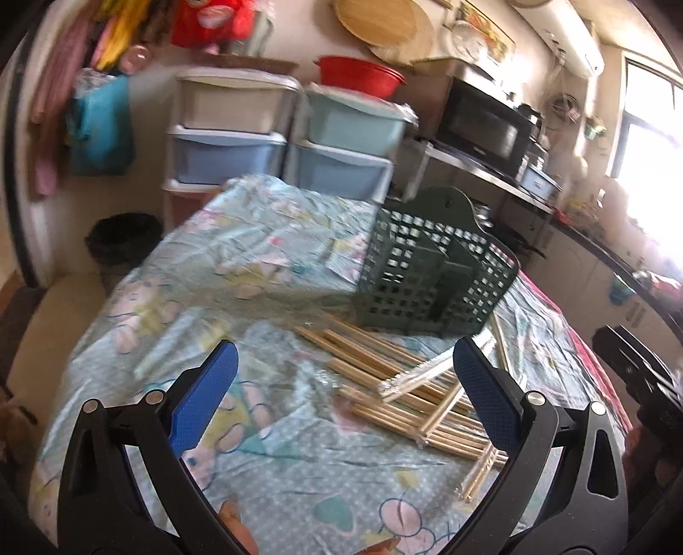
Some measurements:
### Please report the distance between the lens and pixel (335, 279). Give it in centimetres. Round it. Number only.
34

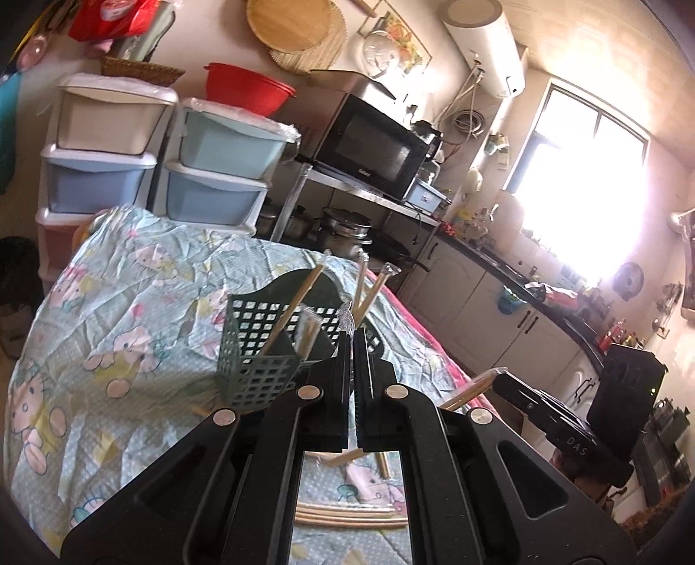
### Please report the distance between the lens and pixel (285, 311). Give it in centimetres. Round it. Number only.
27

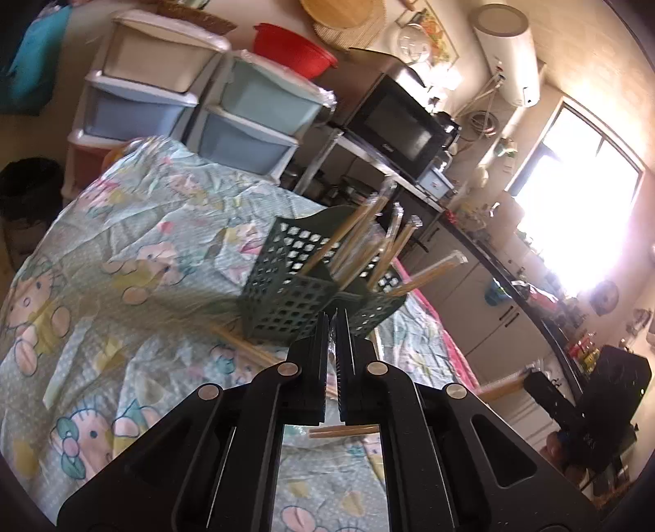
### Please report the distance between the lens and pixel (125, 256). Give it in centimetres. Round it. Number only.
22

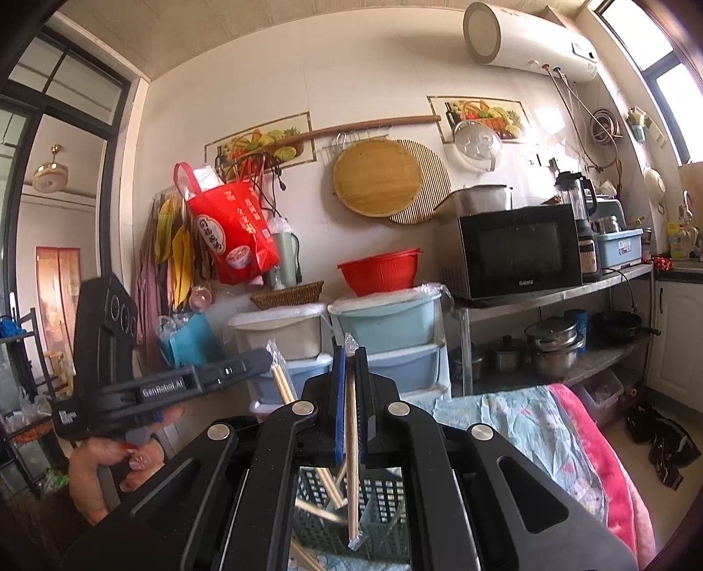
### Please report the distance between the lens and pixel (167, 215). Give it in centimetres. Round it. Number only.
110

